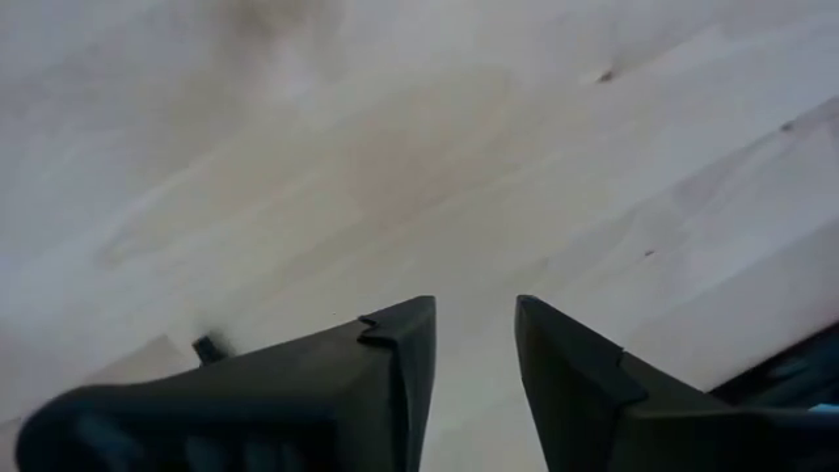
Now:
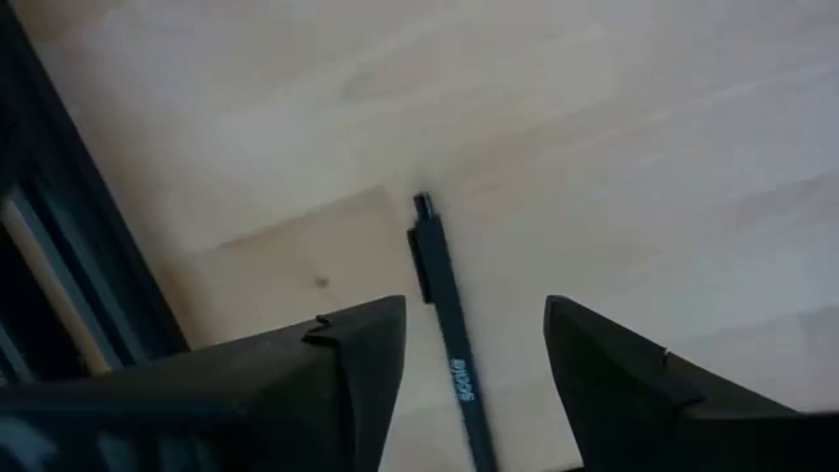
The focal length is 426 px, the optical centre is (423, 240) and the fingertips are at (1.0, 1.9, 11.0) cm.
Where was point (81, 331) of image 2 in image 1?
out of view
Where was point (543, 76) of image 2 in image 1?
[293, 209]
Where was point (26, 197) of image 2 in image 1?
out of view
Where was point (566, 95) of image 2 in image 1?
[320, 221]
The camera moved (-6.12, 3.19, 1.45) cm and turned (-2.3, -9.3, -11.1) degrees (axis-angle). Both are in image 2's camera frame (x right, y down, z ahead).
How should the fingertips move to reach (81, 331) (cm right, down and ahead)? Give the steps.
Match in image 1: out of view, so can't triangulate
Depth by eye ≈ 16.7 cm
Right of the camera ≈ -13.6 cm
Down from the camera ≈ 3.6 cm
Offset = (right, down, depth) − fingertips = (-13.6, 3.6, 16.7) − (1.0, 1.9, 11.0) = (-14.6, 1.7, 5.7) cm
Is that point where the fingertips would close? no
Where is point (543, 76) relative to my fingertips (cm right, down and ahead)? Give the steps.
Match in image 1: (293, 209)
Lens distortion: small
Corrected for the turn = (293, 209) rotated by (2.3, 9.3, 11.1) degrees = (374, 176)
Parallax in x = 374 − 543 = -169 px
Pixels from centre = 374 − 423 = -49 px
Depth = (focal length × move right − pixels from centre × move ahead) / parallax = (426 × (-6.12) − (-49) × 1.45) / (-169) = (-2607.12 − (-71.05)) / (-169) = -2536.07 / (-169) = 15.0 cm
Right of the camera = (x − centre x) × depth / focal length = (543 − 423) × 15.0 / 426 = 4.2 cm
Down from the camera = (y − centre y) × depth / focal length = (76 − 240) × 15.0 / 426 = -5.8 cm
Offset = (right, down, depth) − fingertips = (4.2, -5.8, 15.0) − (1.0, 1.9, 11.0) = (3.2, -7.7, 4.0) cm
Is that point where the fingertips would close? no
